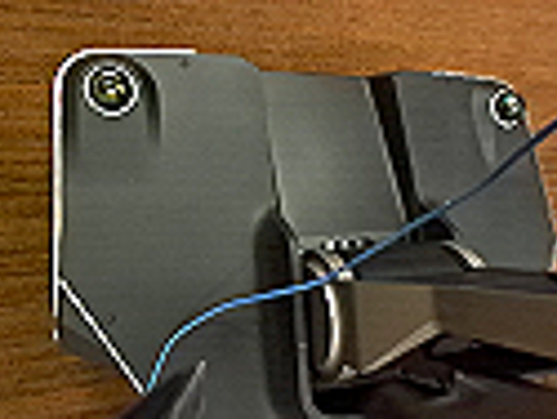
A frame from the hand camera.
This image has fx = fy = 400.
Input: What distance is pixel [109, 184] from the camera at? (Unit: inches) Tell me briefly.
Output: Pixel [109, 184] has a depth from the camera of 16.0in.
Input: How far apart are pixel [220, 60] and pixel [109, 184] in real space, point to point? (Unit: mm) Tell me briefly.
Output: As the crow flies, pixel [220, 60] to pixel [109, 184] is 200mm.
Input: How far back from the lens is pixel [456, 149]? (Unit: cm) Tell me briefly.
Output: From the viewpoint of this photo, pixel [456, 149] is 58.0cm away.
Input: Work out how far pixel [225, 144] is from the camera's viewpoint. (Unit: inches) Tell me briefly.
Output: The estimated depth of pixel [225, 144] from the camera is 18.0in.
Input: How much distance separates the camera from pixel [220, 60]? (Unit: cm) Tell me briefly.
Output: Along the camera's viewing axis, pixel [220, 60] is 48.2cm out.
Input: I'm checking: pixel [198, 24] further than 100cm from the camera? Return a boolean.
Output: false
